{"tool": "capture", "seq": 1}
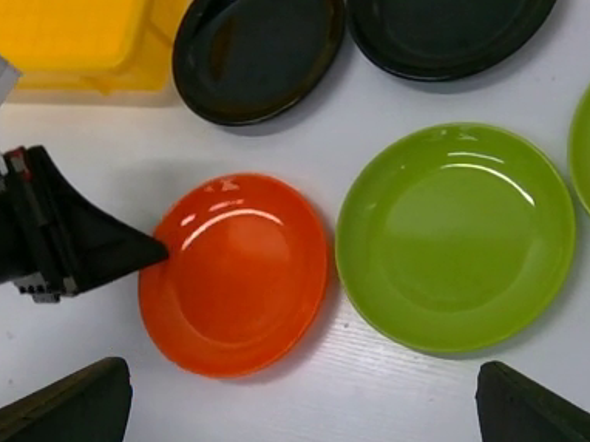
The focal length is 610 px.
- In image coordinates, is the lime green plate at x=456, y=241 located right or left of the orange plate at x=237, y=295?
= right
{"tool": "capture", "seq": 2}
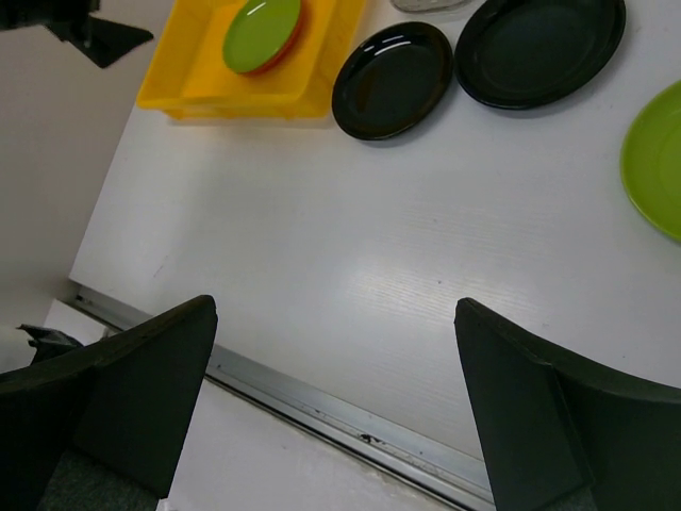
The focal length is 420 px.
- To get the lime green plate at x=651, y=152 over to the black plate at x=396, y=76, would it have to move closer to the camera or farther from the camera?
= farther
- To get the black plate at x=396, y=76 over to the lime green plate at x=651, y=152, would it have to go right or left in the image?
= right
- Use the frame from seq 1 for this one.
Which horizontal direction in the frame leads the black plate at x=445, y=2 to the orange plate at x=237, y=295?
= left
